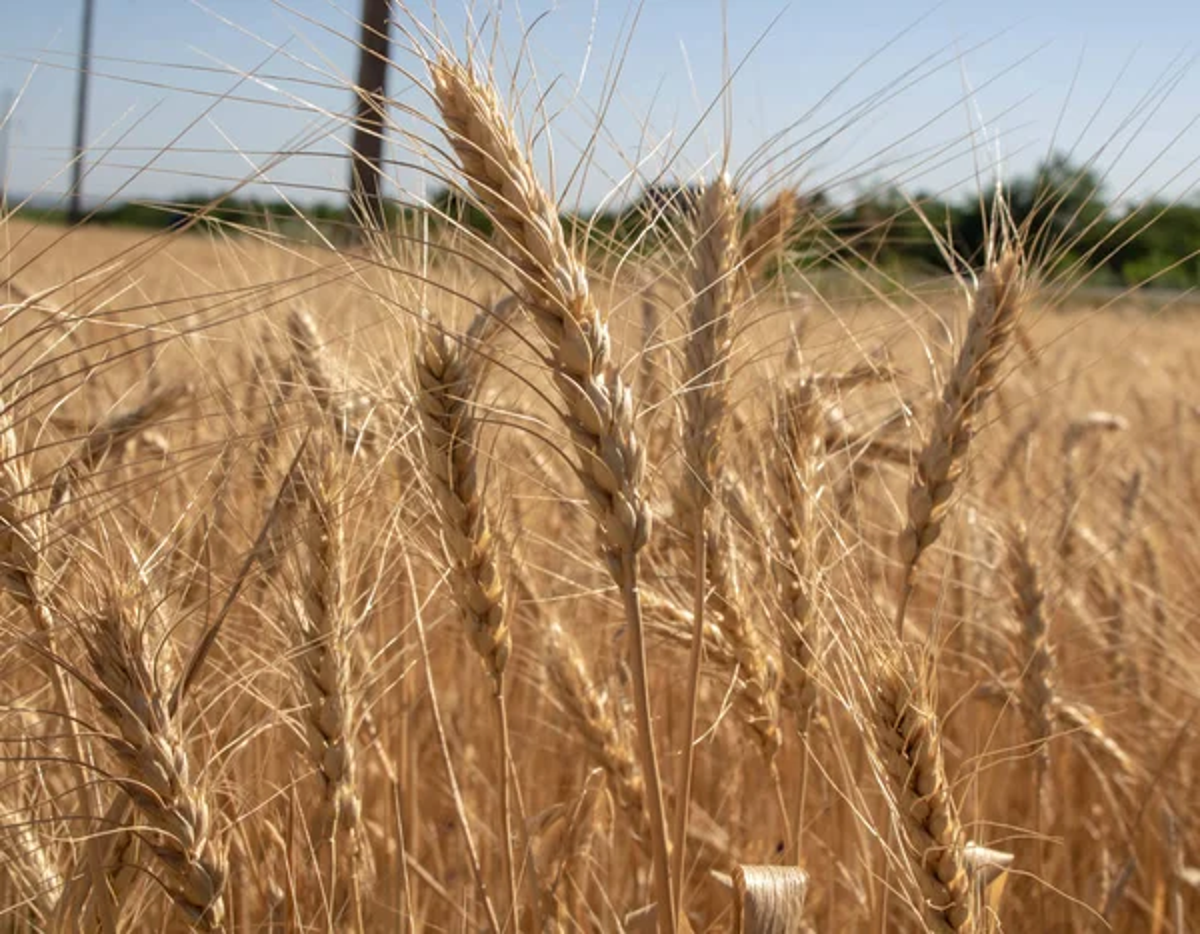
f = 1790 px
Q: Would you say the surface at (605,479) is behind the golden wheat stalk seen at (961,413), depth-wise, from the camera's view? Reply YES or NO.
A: NO
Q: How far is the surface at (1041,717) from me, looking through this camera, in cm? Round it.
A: 47 cm from the camera.
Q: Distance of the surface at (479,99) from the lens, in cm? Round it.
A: Close to 33 cm.
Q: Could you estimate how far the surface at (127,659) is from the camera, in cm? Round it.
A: Looks like 33 cm.
